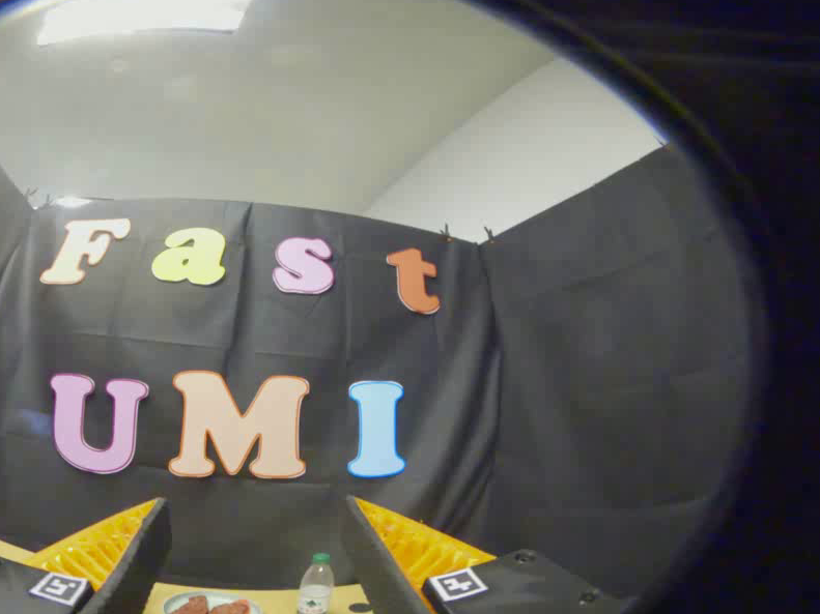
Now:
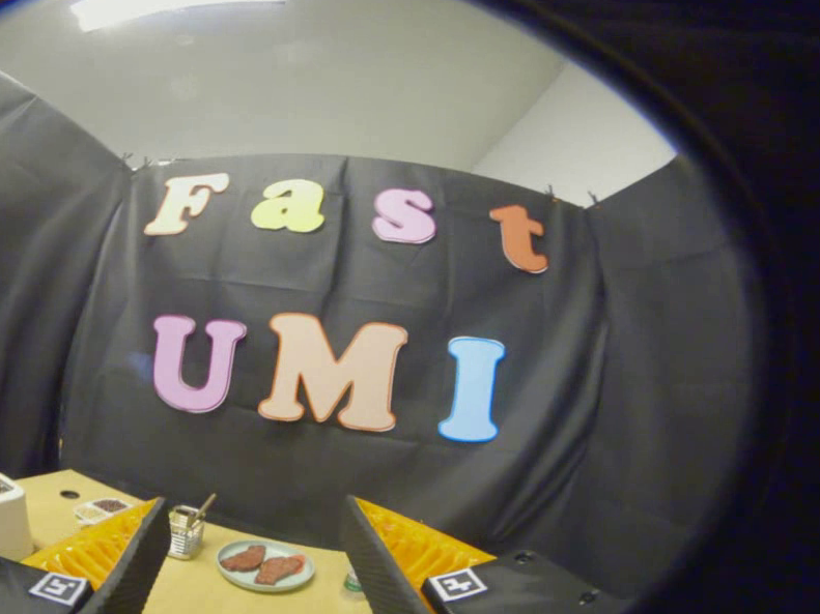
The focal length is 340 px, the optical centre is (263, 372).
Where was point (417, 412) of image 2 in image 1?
[325, 456]
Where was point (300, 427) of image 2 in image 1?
[212, 481]
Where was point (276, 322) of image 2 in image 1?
[178, 380]
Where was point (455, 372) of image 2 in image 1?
[358, 415]
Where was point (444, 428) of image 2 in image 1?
[353, 467]
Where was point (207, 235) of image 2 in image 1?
[106, 286]
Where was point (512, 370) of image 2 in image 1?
[412, 406]
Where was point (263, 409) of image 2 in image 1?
[174, 467]
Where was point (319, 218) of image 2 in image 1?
[221, 270]
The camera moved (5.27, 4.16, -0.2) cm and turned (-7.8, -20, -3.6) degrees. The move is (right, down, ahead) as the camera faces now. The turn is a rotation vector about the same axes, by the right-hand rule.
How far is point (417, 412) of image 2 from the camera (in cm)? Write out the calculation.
Same point in image 1: (325, 456)
Lens distortion: too large to triangulate
Depth by eye ≈ 74.1 cm
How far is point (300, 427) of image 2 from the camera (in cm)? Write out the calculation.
Same point in image 1: (212, 481)
Lens distortion: too large to triangulate
Depth by eye ≈ 82.5 cm
